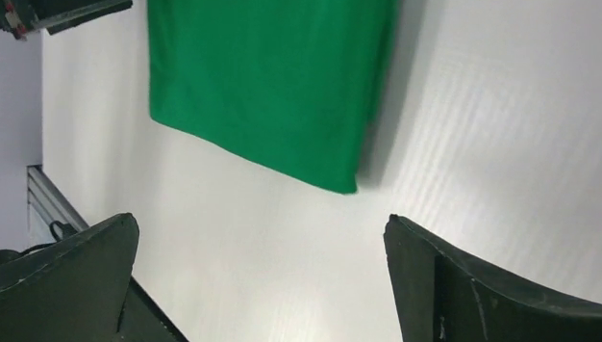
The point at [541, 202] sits 18.9 cm from the camera.
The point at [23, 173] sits 73.0 cm from the camera.
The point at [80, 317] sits 10.3 cm from the camera.
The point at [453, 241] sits 21.7 cm from the camera.
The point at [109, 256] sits 12.0 cm from the camera.
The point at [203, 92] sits 31.7 cm from the camera.
